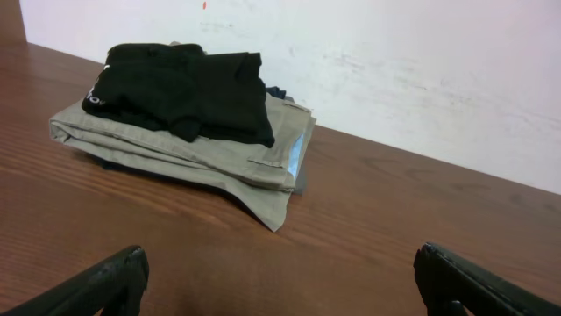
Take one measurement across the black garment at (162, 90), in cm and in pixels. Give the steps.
True span ≈ 20.5 cm
Edges: (94, 85), (265, 98)
Apparent span = √((265 − 94)² + (98 − 85)²) = 171 px
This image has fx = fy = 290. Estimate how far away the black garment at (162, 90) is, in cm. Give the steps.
Depth = focal length × true span ÷ apparent span = 290 × 20.5 ÷ 171 = 34.8 cm
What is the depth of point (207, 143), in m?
0.340
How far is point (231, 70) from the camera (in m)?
0.386
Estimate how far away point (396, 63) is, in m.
0.534
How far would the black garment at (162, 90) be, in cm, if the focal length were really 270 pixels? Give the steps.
Depth = focal length × true span ÷ apparent span = 270 × 20.5 ÷ 171 = 32.4 cm
